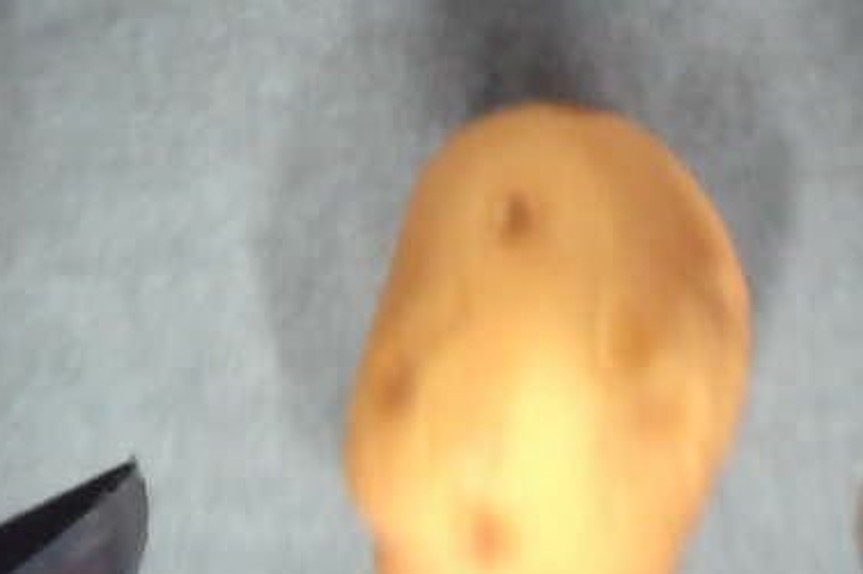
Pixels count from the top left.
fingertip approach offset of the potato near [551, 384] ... 0.03m
